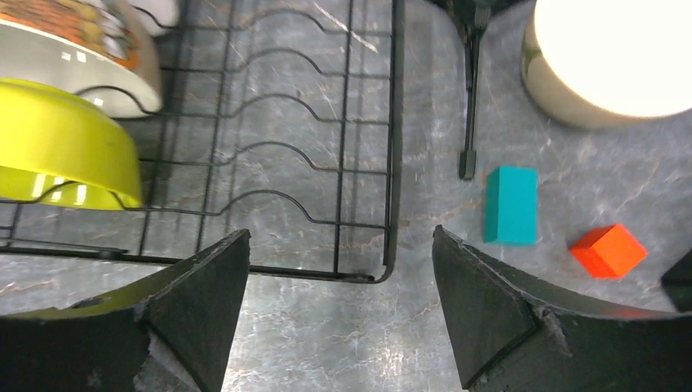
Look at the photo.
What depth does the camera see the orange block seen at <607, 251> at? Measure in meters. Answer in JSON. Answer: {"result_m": 0.218}
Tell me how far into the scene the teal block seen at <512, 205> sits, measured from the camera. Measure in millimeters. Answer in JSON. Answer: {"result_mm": 227}
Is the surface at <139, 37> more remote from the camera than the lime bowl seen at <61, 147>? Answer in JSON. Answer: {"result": true}
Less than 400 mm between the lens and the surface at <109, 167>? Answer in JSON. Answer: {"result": true}
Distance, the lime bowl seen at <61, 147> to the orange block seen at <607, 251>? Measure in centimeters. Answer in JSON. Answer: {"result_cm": 31.0}
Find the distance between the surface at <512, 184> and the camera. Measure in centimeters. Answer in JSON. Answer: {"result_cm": 22.9}
